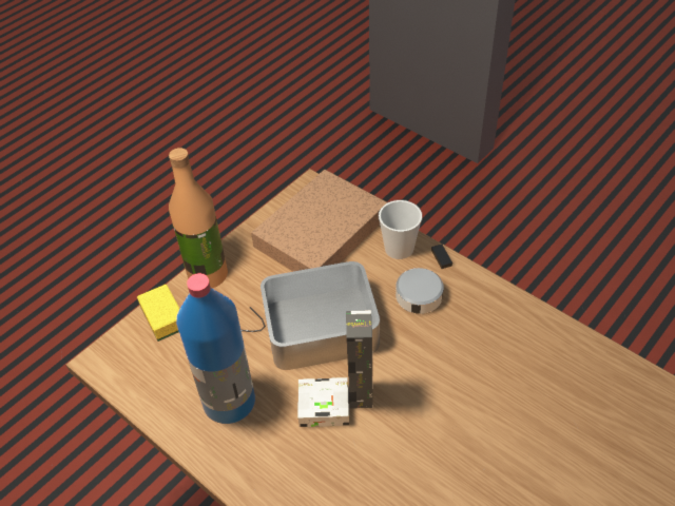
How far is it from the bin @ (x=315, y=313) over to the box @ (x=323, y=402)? ~0.20 m
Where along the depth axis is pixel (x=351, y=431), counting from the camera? ~1.29 m
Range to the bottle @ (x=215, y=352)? ~1.16 m
